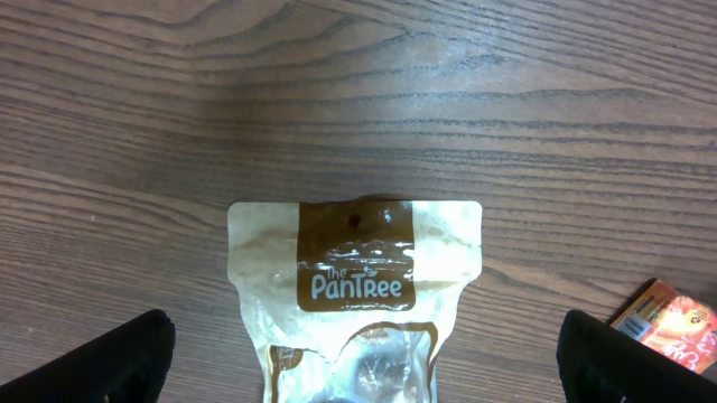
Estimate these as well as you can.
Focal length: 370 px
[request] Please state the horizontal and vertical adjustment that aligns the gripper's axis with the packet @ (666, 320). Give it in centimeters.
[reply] right 19.8cm, then down 9.8cm
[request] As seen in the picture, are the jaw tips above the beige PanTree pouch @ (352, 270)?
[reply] no
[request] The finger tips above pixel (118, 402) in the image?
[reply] yes
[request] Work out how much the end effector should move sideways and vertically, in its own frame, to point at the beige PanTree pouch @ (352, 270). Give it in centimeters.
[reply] left 0.4cm, then down 5.8cm
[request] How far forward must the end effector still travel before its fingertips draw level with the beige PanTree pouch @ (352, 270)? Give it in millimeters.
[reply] about 105mm
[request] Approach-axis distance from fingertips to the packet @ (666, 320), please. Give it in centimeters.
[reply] about 10.5cm
